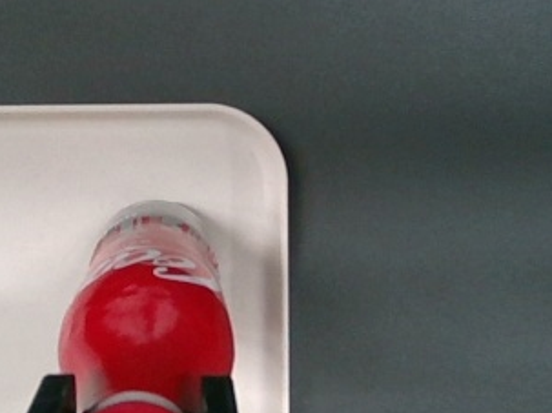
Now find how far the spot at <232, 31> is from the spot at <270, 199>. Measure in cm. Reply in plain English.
The segment joining the spot at <270, 199> and the spot at <232, 31> has a length of 7.8 centimetres.

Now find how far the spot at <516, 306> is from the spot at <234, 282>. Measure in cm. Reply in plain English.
The segment joining the spot at <234, 282> and the spot at <516, 306> has a length of 12.7 centimetres.

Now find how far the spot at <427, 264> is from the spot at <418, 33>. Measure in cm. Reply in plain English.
The segment joining the spot at <418, 33> and the spot at <427, 264> has a length of 10.5 centimetres.

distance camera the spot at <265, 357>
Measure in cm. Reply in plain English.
The camera is separated from the spot at <265, 357> by 31.8 centimetres.

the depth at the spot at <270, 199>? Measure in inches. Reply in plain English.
From the lens, the spot at <270, 199> is about 12.5 inches away.

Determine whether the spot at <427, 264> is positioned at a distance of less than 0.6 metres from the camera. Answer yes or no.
yes

